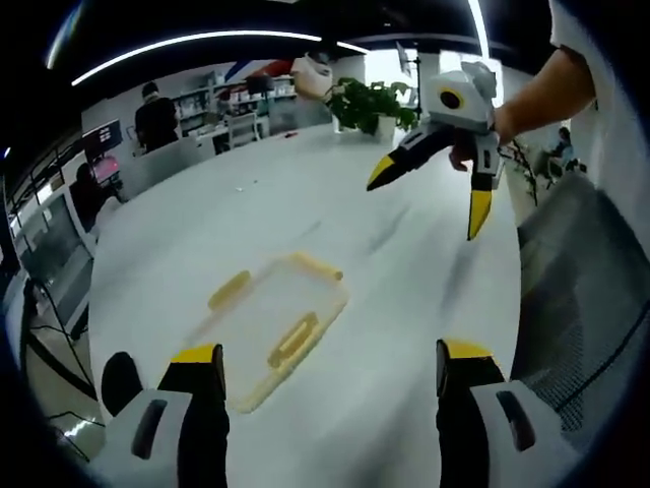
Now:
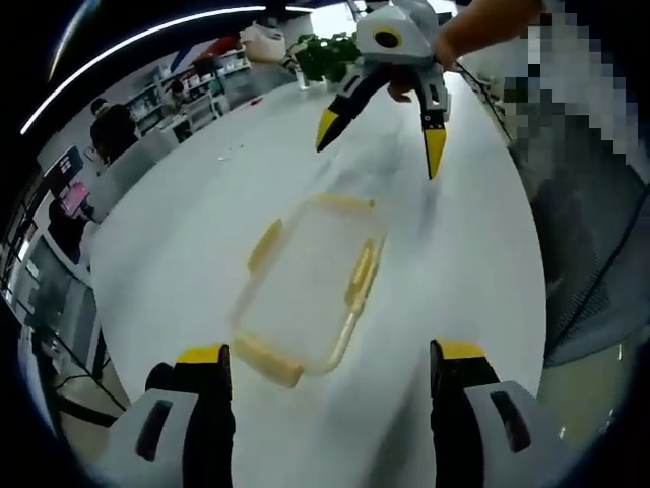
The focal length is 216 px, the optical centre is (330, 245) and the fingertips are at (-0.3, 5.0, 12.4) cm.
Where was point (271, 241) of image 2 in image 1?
[233, 290]
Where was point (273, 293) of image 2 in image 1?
[223, 334]
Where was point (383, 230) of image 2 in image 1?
[340, 304]
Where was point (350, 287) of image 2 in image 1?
[275, 353]
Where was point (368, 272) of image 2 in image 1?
[303, 342]
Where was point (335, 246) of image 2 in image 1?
[290, 309]
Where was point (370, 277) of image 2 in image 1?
[306, 346]
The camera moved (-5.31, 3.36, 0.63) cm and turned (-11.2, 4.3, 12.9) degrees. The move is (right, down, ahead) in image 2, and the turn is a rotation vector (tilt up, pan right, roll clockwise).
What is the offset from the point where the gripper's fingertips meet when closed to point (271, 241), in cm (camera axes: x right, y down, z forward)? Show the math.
In image 1: (233, 290)
Lens distortion: too large to triangulate
Depth by eye ≈ 21.2 cm
Right of the camera = (x − centre x) × depth ÷ focal length = (271 − 330) × 21.2 ÷ 216 = -5.8 cm
Down from the camera = (y − centre y) × depth ÷ focal length = (241 − 245) × 21.2 ÷ 216 = -0.4 cm
From the fingertips = (right, down, depth) − fingertips = (-5.8, -0.4, 21.2) − (-0.3, 5.0, 12.4) = (-5.5, -5.4, 8.8) cm
Between the fingers? no
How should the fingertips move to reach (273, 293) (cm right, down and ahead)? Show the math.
In image 1: (223, 334)
Lens distortion: too large to triangulate
Depth by eye ≈ 19.9 cm
Right of the camera ≈ -5.4 cm
Down from the camera ≈ 4.6 cm
From the fingertips = (right, down, depth) − fingertips = (-5.4, 4.6, 19.9) − (-0.3, 5.0, 12.4) = (-5.1, -0.4, 7.5) cm
Between the fingers? no
